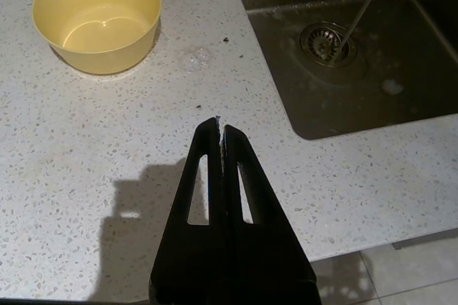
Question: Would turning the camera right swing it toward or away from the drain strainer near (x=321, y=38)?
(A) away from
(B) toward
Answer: B

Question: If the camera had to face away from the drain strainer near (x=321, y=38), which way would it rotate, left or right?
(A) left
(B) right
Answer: A

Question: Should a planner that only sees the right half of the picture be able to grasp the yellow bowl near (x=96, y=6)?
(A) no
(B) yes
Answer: A

